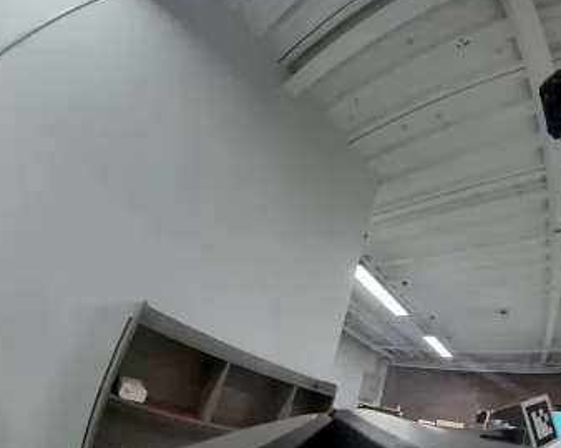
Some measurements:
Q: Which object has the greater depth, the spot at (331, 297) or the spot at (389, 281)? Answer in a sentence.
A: The spot at (389, 281) is more distant.
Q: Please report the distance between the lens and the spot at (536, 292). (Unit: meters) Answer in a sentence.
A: I'd estimate 1.95 m.
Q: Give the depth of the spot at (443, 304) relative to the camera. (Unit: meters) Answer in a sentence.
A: That's 2.91 m.
